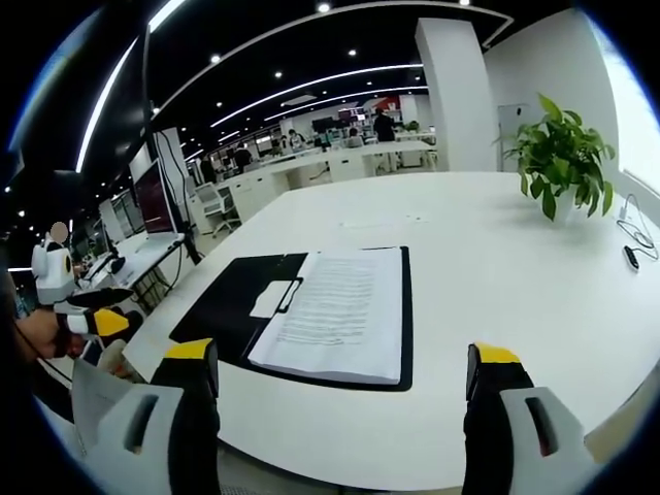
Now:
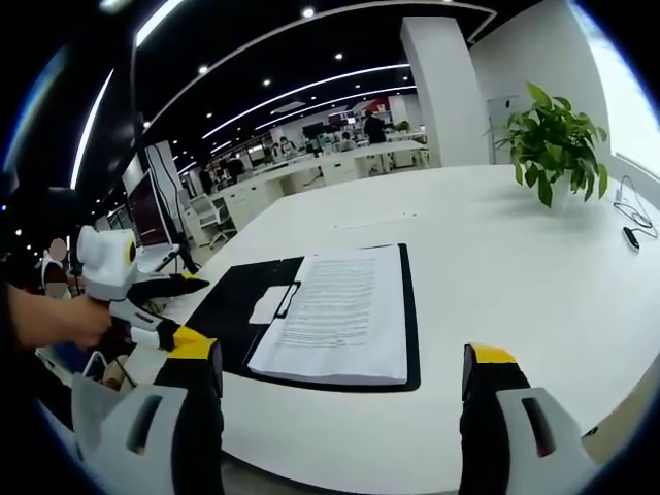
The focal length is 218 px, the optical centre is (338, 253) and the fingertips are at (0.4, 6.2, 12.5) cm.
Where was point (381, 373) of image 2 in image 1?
[375, 373]
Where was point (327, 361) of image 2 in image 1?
[324, 358]
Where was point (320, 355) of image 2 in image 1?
[318, 351]
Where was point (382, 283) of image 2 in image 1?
[381, 284]
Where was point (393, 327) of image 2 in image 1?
[390, 328]
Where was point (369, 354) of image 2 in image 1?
[365, 353]
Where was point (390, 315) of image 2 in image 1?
[387, 316]
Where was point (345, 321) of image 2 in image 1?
[344, 320]
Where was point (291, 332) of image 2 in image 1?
[291, 328]
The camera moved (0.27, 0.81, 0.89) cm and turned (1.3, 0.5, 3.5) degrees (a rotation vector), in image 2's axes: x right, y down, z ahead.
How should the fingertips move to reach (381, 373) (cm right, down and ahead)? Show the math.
In image 1: (375, 373)
Lens distortion: too large to triangulate
Depth by eye: about 21.5 cm
Right of the camera: about 4.8 cm
Down from the camera: about 13.6 cm
From the fingertips = (right, down, depth) - fingertips = (4.8, 13.6, 21.5) - (0.4, 6.2, 12.5) = (4.4, 7.4, 9.0) cm
Between the fingers? no
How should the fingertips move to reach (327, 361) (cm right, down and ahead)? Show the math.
In image 1: (324, 358)
Lens distortion: small
Without the rotation = (324, 358) rotated by (-1.3, -0.5, -3.5) degrees = (329, 365)
Parallax in y = 365 - 361 = 4 px, too small to triangulate
Depth by eye: about 24.9 cm
Right of the camera: about -1.4 cm
Down from the camera: about 13.5 cm
From the fingertips = (right, down, depth) - fingertips = (-1.4, 13.5, 24.9) - (0.4, 6.2, 12.5) = (-1.8, 7.3, 12.4) cm
Between the fingers? no
